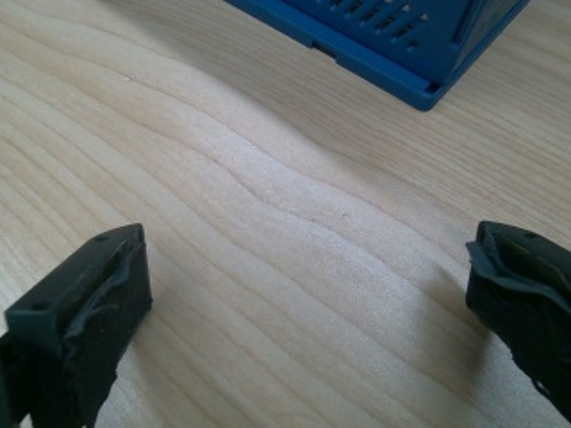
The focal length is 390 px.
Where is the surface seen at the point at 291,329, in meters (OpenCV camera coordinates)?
(0.002, 0.029, 0.098)

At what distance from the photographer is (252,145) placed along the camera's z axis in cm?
12.5

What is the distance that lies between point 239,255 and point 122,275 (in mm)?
39

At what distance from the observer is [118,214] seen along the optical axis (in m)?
0.113

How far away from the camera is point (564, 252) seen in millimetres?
72

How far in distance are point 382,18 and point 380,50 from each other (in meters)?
0.011

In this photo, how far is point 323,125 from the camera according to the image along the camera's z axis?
0.426ft

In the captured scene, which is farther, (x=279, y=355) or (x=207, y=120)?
(x=207, y=120)

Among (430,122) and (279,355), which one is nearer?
(279,355)

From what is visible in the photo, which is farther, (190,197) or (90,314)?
(190,197)

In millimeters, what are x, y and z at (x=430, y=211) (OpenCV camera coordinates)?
(43, -1, 115)

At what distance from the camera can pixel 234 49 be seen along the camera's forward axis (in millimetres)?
147

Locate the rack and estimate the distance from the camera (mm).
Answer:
(405,54), 130 mm

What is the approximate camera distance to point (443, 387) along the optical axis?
0.304 ft

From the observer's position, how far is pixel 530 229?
0.113 m

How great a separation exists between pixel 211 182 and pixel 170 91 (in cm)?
4.2

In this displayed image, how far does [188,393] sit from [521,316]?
0.239 feet

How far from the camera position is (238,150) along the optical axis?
12.4 centimetres
